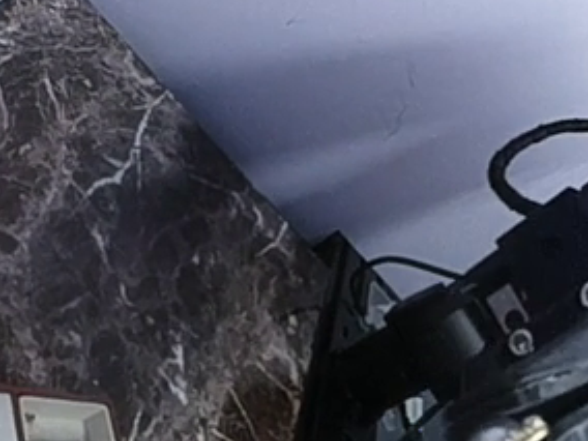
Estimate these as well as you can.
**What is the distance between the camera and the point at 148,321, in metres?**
The point at 148,321 appears at a camera distance of 0.446 m.

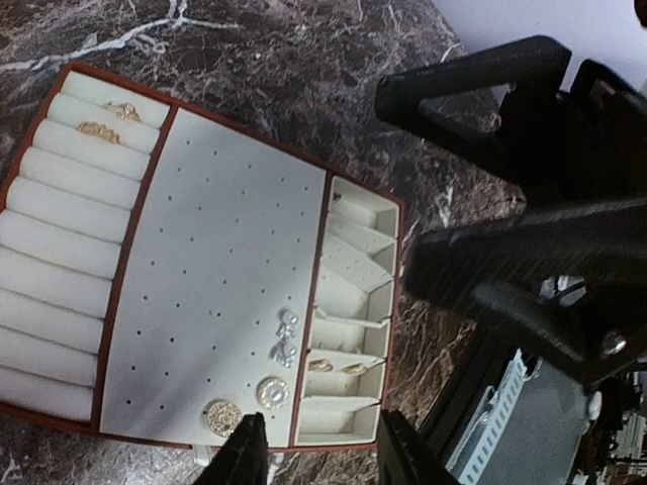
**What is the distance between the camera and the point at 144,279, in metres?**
The point at 144,279 appears at a camera distance of 0.129 m.

